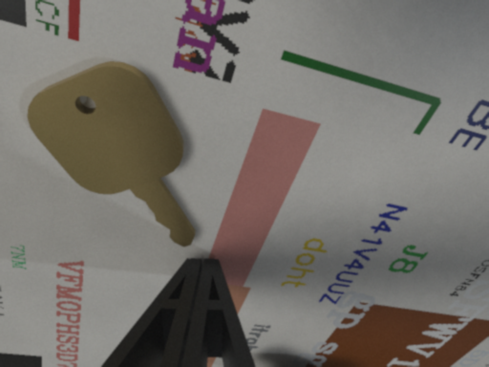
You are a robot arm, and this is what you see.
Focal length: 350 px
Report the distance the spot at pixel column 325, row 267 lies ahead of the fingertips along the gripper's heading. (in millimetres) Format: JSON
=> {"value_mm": 5}
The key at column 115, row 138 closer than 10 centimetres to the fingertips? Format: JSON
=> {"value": true}
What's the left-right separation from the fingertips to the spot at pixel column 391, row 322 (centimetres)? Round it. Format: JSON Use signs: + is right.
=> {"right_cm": 7}
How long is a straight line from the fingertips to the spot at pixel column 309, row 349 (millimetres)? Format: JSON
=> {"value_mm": 66}
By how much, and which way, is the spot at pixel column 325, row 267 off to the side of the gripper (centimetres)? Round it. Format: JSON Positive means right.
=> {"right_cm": 4}
